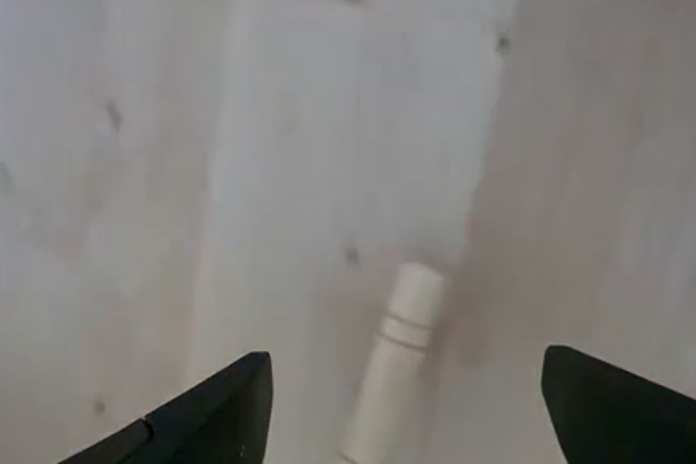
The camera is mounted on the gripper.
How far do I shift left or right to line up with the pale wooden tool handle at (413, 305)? right 9 mm
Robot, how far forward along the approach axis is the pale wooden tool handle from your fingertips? 65 mm
